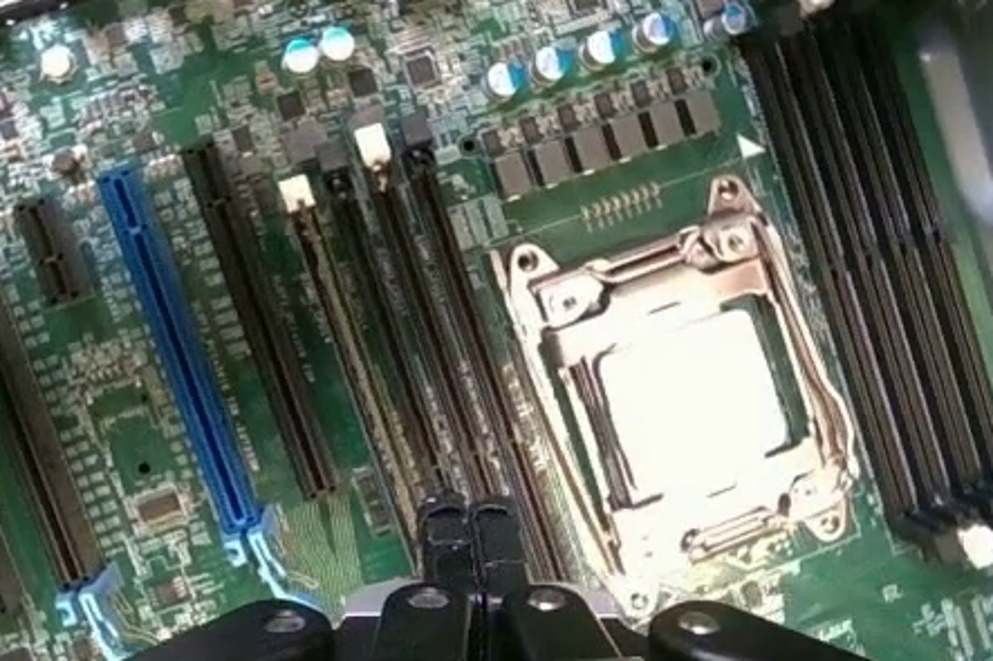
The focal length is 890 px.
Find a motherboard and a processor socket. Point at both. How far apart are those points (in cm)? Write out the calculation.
Motherboard: at (108, 314), depth ≈ 21.6 cm
Processor socket: at (680, 373), depth ≈ 22.3 cm
Offset in the image plane ≈ 14.3 cm
Depth offset = 22.3 - 21.6 = 0.7 cm
Straight-line distance = √(offset in the image plane² + depth offset²) = √(14.3² + 0.7²) = 14.3 cm
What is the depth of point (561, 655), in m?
0.098
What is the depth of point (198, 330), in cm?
21.7
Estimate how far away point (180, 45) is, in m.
0.215
